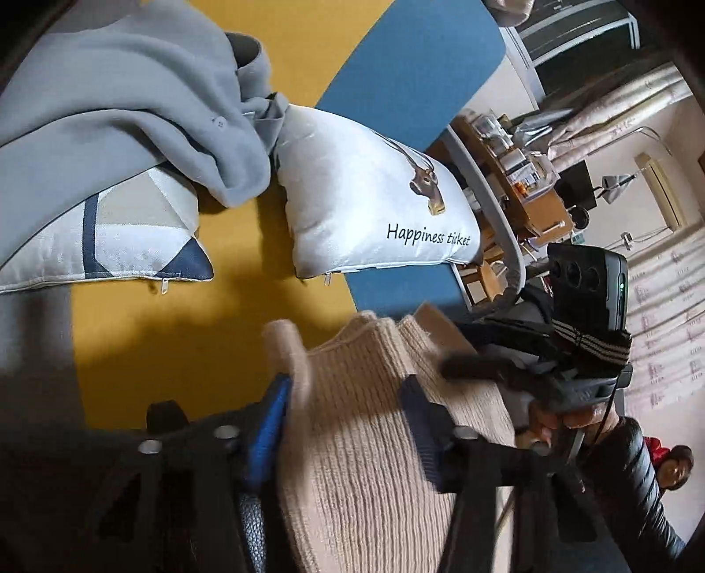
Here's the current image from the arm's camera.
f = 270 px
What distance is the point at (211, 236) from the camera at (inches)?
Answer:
11.9 inches.
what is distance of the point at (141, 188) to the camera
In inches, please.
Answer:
7.1 inches.
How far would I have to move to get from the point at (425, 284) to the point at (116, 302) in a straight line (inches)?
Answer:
21.1 inches.
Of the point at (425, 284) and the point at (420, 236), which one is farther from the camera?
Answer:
The point at (425, 284).
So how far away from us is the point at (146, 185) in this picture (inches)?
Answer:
7.2 inches.
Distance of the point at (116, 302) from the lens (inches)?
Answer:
8.2 inches.
